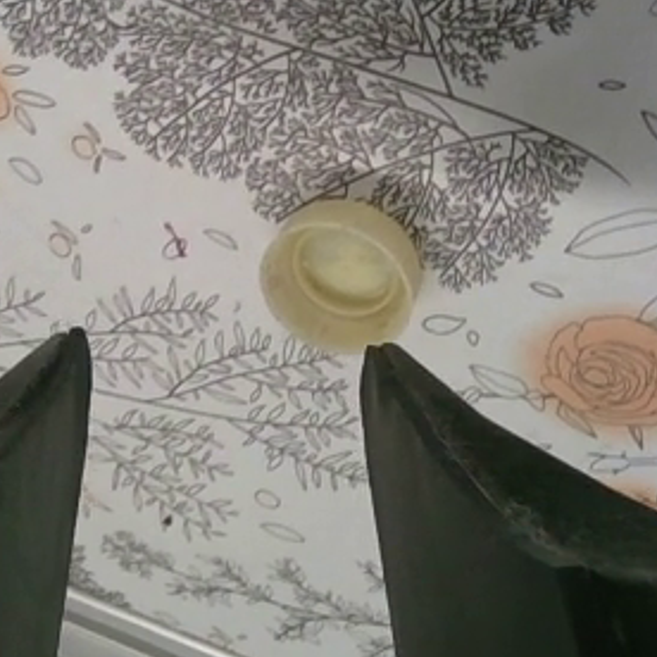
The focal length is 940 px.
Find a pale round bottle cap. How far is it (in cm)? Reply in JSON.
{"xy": [339, 265], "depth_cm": 19.0}
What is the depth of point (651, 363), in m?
0.176
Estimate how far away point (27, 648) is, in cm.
10.5
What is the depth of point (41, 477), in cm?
11.1
